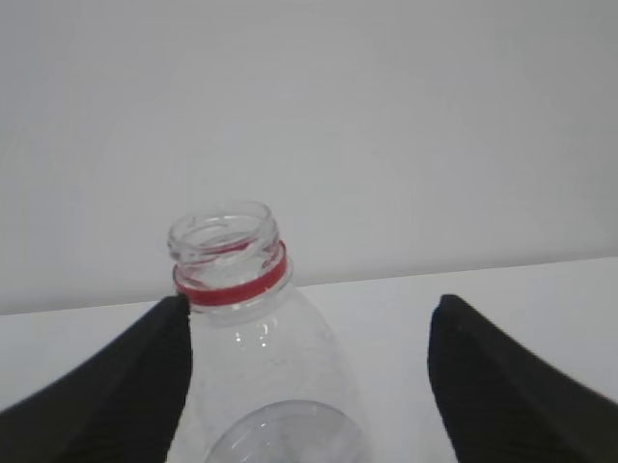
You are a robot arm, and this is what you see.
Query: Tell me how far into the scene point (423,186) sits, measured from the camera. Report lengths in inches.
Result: about 17.6 inches
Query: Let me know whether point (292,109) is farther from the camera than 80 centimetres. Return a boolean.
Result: false
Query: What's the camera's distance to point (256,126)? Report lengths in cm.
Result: about 42.4 centimetres
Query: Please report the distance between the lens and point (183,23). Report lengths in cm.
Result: about 38.8 centimetres
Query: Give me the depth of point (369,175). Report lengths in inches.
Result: about 17.4 inches
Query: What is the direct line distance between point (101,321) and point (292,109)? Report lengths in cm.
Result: about 28.6 centimetres
